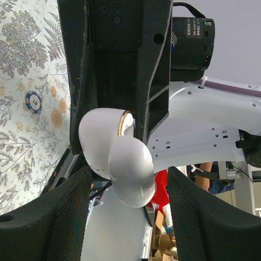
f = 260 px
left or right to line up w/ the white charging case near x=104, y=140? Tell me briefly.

From the hand's current position, the white charging case near x=104, y=140 is to the left.

